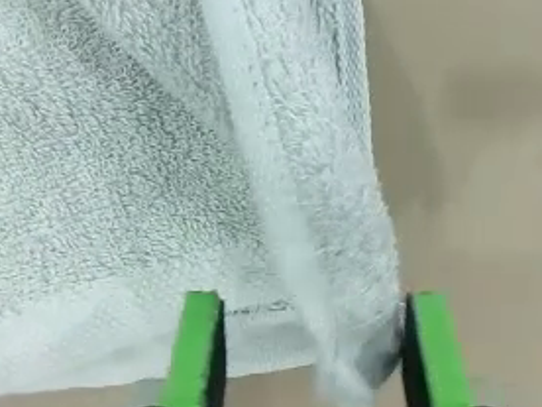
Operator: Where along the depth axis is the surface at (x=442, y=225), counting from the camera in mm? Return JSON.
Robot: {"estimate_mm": 187}
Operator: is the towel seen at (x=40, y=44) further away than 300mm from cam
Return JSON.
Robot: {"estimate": false}
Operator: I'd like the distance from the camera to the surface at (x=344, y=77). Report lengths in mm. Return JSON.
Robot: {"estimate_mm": 173}
